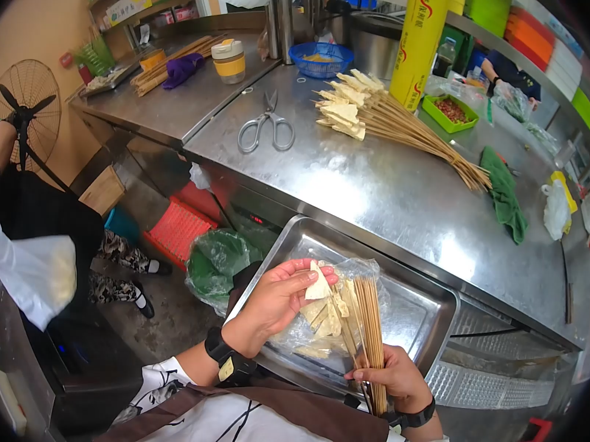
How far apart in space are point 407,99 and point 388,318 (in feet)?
1.595

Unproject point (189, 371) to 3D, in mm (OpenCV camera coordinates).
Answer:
(-147, 219, 246)

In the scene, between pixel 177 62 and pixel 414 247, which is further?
pixel 177 62

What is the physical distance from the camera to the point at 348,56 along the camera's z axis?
571 millimetres

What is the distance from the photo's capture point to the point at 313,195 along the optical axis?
369 millimetres

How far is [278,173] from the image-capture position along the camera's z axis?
1.288 ft

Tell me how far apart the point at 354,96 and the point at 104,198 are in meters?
1.197

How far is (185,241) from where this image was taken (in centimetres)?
86.0

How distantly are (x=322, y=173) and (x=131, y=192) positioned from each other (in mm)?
1503

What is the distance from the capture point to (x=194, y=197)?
899 mm

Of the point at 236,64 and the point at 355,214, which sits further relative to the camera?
the point at 236,64

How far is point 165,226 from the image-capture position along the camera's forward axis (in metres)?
0.897

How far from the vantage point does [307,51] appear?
57.3 cm

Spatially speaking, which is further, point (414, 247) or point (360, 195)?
point (360, 195)

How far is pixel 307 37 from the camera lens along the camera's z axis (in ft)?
2.084

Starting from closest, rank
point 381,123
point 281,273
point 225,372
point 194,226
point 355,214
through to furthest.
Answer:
point 225,372 → point 281,273 → point 355,214 → point 381,123 → point 194,226

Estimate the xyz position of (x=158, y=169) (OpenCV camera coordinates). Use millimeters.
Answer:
(-746, -282, 1061)

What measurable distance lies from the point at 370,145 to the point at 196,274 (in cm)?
74.6

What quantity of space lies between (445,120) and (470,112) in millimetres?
214

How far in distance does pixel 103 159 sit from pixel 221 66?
1.572 metres

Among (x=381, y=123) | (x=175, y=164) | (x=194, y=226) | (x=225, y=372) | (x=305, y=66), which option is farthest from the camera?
(x=175, y=164)

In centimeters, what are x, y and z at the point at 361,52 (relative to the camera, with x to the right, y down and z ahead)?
(21.0, -50.6, 52.4)

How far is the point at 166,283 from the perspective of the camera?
1.080 meters
